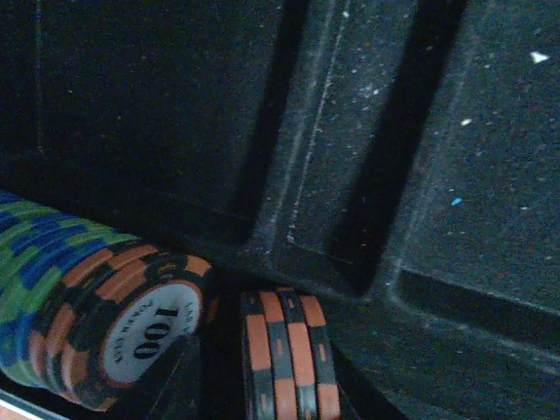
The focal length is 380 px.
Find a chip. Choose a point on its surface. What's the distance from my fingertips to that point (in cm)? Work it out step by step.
Where the fingertips would meet: at (254, 361), depth: about 9.5 cm
Chip: at (154, 302), depth: about 8.0 cm
Forward = object depth - fingertip depth = 8.0 - 9.5 = -1.5 cm
Right of the fingertips: about -2.1 cm
Down from the fingertips: about -1.8 cm
Straight-line distance = sqrt(forward^2 + right^2 + down^2) = sqrt((-1.5)^2 + (-2.1)^2 + (-1.8)^2) = 3.1 cm
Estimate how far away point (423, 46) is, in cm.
7.0
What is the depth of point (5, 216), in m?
0.083
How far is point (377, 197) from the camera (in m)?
0.080
